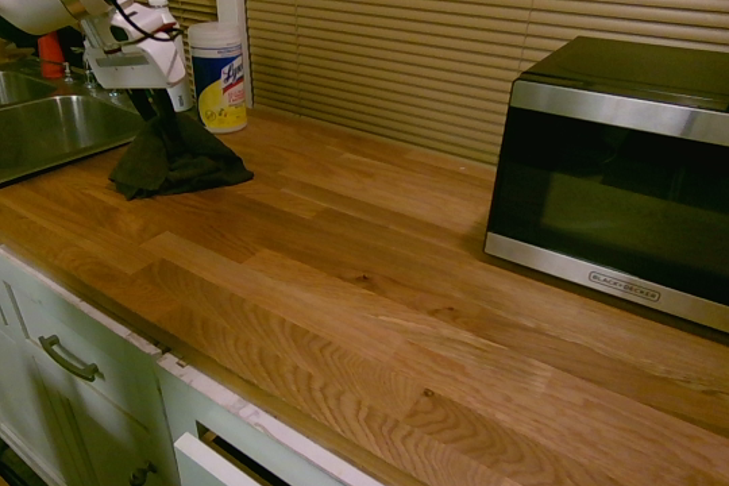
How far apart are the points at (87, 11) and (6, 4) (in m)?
0.091
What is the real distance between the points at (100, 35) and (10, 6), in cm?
13.5
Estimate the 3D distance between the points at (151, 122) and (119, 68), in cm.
10.1
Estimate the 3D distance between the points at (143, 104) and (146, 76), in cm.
8.5
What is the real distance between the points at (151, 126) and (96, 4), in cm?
25.1
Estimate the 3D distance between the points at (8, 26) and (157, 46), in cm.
18.5
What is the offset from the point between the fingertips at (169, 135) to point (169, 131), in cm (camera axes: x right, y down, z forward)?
0.8, -0.1, -2.9
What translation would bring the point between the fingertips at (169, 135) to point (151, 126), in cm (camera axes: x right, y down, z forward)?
-2.8, -1.5, -0.8
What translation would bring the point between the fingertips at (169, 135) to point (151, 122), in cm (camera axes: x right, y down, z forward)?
-2.6, -2.0, -1.4
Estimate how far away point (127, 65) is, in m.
0.822
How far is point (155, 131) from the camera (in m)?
0.912
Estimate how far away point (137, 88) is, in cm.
87.1
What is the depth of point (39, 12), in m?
0.666
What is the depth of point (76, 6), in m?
0.674
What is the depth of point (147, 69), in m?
0.797
